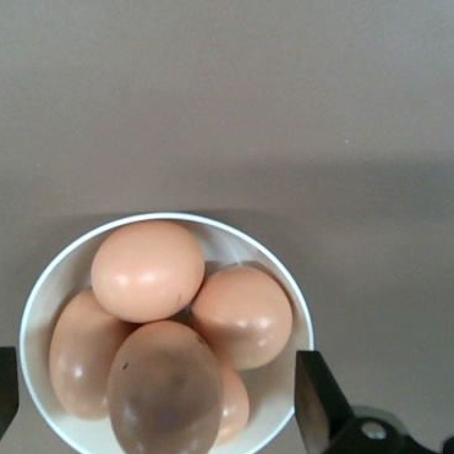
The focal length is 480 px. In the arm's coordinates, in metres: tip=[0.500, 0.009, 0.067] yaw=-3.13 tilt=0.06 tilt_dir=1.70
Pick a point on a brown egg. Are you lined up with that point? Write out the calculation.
Brown egg: pixel (165, 376)
Going straight down, the gripper lands at: (160, 358)
Gap right in the picture ≈ 0.002 m
Gap up in the picture ≈ -0.005 m
Picture right, in the arm's axes = (cos(yaw), sin(yaw)) = (cos(-3.13), sin(-3.13)) = (-1.000, -0.012)
Picture up, in the arm's axes = (-sin(yaw), cos(yaw)) = (0.012, -1.000)
Move = gap right · picture right + gap up · picture up = 0.002 · (-1.000, -0.012) + (-0.005) · (0.012, -1.000) = (-0.002, 0.005) m
Target = tip + move = (0.500, 0.009) + (-0.002, 0.005) = (0.498, 0.014) m
Distance to move = √((-0.002)² + 0.005²) = 0.005 m
Lined up (within 0.02 m)? 0.005 < 0.02, so yes
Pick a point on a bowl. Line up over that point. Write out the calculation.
Bowl: pixel (228, 246)
Going straight down, the gripper lands at: (160, 358)
Gap right in the picture ≈ 0.028 m
Gap up in the picture ≈ 0.026 m
Picture right, in the arm's axes = (cos(yaw), sin(yaw)) = (cos(-3.13), sin(-3.13)) = (-1.000, -0.012)
Picture up, in the arm's axes = (-sin(yaw), cos(yaw)) = (0.012, -1.000)
Move = gap right · picture right + gap up · picture up = 0.028 · (-1.000, -0.012) + 0.026 · (0.012, -1.000) = (-0.028, -0.026) m
Target = tip + move = (0.500, 0.009) + (-0.028, -0.026) = (0.472, -0.017) m
Distance to move = √((-0.028)² + (-0.026)²) = 0.038 m
Lined up already (within 0.02 m)? 0.038 ≥ 0.02, so no
